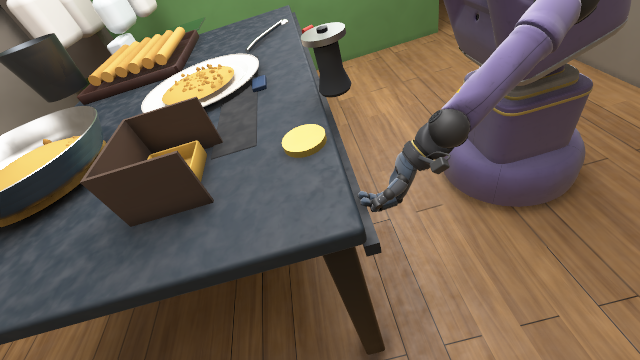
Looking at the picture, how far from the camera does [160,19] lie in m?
2.393

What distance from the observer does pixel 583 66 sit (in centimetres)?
188.5

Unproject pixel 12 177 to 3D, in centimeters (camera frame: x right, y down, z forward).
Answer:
(-85.3, -0.7, 81.4)

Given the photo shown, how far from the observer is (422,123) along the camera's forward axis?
6.153ft

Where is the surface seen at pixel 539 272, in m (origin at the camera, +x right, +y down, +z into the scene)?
(0.813, 0.343, 1.086)

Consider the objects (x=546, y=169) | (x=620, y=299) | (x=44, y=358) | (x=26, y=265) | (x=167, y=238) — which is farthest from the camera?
(x=44, y=358)

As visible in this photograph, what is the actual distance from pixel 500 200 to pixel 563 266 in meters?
0.323

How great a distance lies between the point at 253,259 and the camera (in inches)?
20.45

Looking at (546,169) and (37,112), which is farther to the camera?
(37,112)

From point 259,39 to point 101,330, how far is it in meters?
1.556

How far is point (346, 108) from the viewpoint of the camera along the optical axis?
7.314ft

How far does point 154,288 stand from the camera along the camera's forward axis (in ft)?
1.737

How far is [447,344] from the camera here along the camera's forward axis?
997 millimetres

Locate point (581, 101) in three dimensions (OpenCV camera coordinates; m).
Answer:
(0.954, -0.286, 1.069)

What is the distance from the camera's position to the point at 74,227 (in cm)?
71.4

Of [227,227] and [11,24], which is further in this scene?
[11,24]

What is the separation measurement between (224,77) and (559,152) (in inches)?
54.14

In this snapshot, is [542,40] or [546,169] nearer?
[542,40]

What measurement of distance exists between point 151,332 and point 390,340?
1.036 metres

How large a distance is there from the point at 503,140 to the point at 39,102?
3.048 metres

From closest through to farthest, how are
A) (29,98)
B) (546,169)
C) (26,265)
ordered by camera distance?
(26,265), (546,169), (29,98)

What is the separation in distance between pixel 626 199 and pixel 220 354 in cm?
175.7

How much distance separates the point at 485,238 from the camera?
123.0 cm
